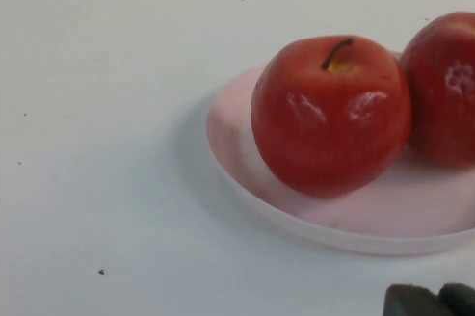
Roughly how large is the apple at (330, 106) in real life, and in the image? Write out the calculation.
Real span ~ 8.0 cm
Opposite edges: (330, 36), (330, 197)
Span in pixels = 197 - 36 = 161 px
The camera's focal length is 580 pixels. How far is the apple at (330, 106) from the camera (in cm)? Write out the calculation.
Depth = focal length * real span / span in pixels = 580 * 8.0 / 161 = 28.8 cm
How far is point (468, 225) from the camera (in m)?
0.295
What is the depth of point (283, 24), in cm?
46.9
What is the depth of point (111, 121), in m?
0.378
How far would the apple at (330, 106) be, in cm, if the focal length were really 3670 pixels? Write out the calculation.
Depth = focal length * real span / span in pixels = 3670 * 8.0 / 161 = 182.4 cm
